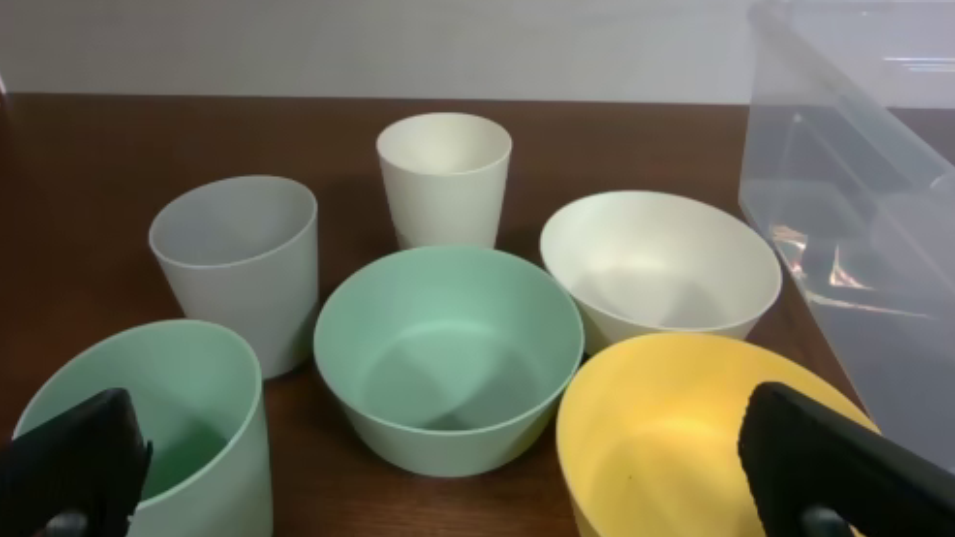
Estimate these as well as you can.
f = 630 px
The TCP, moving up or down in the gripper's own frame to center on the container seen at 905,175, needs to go 2.3 centimetres down.
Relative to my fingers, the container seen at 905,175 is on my right.
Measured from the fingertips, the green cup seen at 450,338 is 24.1 centimetres away.
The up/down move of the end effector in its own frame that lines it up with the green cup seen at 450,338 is 14.1 centimetres down.
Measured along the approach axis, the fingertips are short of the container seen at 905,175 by 14.2 centimetres.
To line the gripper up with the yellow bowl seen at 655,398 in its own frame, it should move 9.2 centimetres right and 13.0 centimetres down.
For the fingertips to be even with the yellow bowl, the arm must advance 14.0 centimetres.
